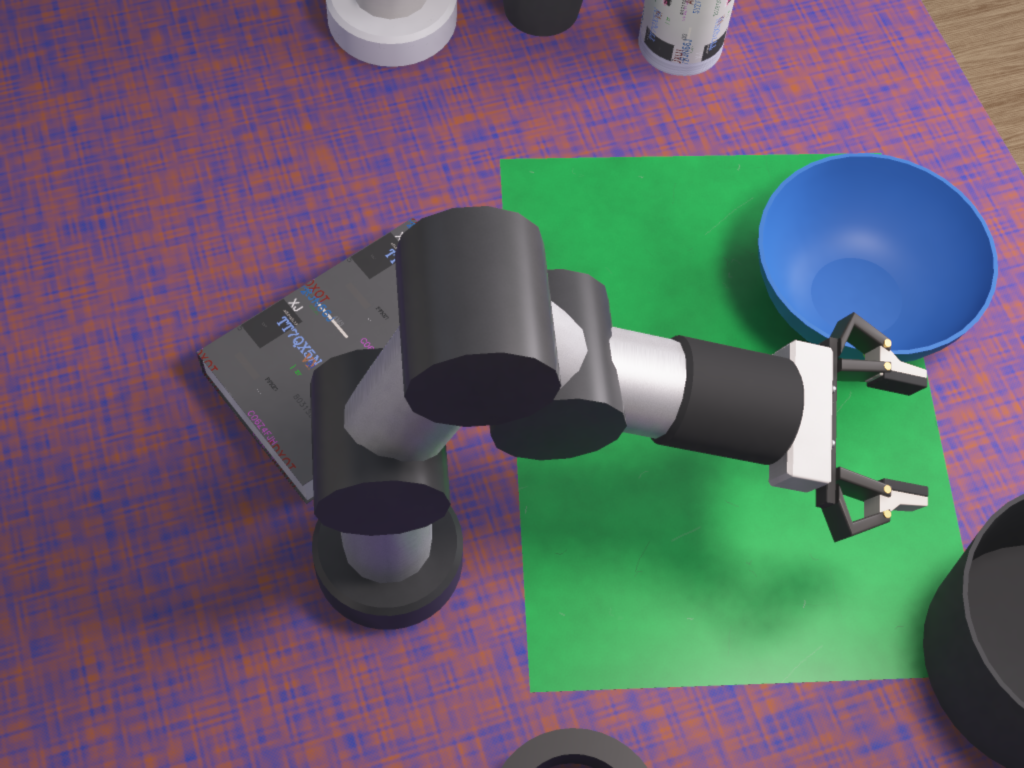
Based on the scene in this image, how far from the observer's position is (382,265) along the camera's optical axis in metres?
1.081

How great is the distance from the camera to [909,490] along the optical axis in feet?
2.909

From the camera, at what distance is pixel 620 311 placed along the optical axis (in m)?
1.107

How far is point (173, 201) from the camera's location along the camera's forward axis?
1138mm

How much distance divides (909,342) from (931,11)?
1429 mm

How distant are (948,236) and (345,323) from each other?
1.477ft

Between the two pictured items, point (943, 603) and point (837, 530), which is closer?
point (837, 530)

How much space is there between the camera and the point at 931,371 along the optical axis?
3.587 feet

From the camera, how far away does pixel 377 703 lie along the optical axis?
95.9 cm

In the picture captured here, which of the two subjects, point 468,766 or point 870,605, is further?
point 870,605

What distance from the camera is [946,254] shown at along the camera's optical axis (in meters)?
1.109

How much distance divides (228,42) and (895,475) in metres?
0.629

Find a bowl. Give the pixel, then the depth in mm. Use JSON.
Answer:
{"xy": [877, 253], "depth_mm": 1134}

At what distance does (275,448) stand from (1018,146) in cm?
158.0

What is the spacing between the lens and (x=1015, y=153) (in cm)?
222.4

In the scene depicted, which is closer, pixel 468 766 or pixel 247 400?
pixel 468 766

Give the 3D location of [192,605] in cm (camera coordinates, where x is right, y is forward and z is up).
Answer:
(-21.1, 98.6, -14.6)

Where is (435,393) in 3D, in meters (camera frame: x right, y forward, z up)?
(-0.037, 0.713, -0.005)
